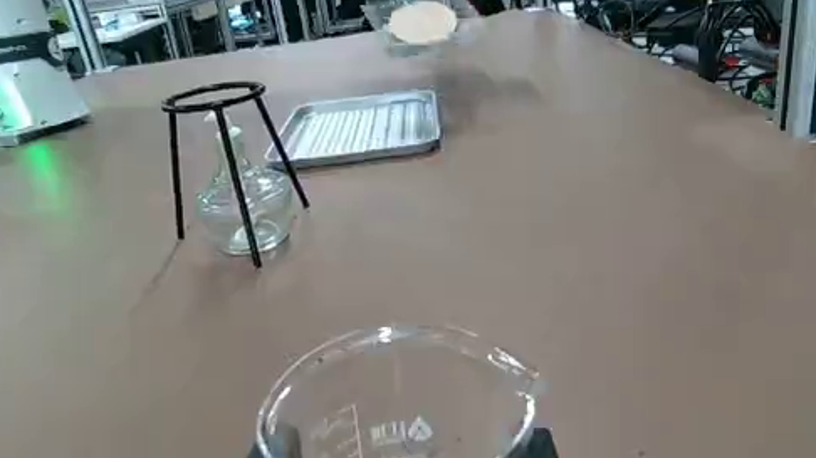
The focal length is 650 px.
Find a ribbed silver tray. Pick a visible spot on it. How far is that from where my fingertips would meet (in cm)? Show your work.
Where the fingertips would meet: at (411, 450), depth ≈ 15.6 cm
Ribbed silver tray: at (383, 126), depth ≈ 79.6 cm
Forward = object depth − fingertip depth = 79.6 − 15.6 = 64.0 cm
Right of the fingertips ≈ -6.9 cm
Down from the fingertips ≈ -17.2 cm
Total distance = √(forward² + right² + down²) = √(64.0² + (-6.9)² + (-17.2)²) = 66.6 cm
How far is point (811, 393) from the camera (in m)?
0.312
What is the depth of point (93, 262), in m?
0.549
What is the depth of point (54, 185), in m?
0.769
